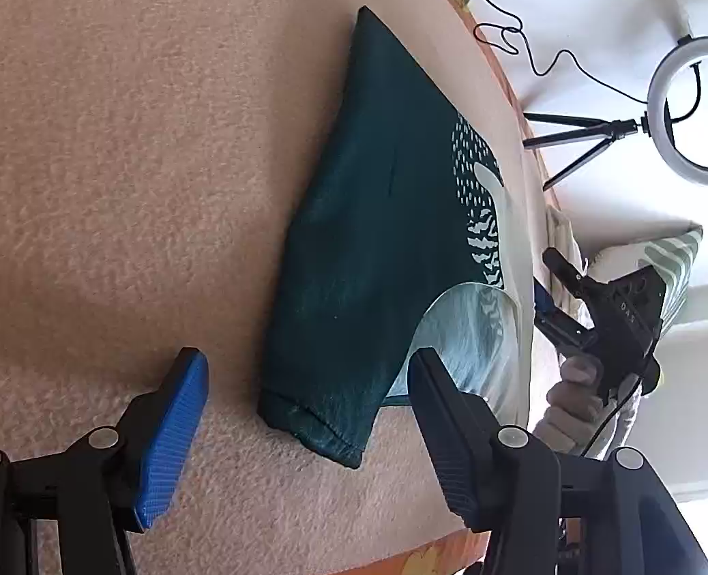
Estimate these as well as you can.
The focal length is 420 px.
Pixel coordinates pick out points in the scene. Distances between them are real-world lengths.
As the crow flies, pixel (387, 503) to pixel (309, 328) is 11 centimeters.
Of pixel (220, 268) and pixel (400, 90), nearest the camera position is pixel (220, 268).
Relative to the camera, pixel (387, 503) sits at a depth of 19 centimeters.
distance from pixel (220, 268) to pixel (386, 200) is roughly 9 centimeters
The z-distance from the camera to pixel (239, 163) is 13 centimeters.
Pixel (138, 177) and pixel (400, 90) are 16 centimeters apart.
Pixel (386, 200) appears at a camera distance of 18 centimeters.
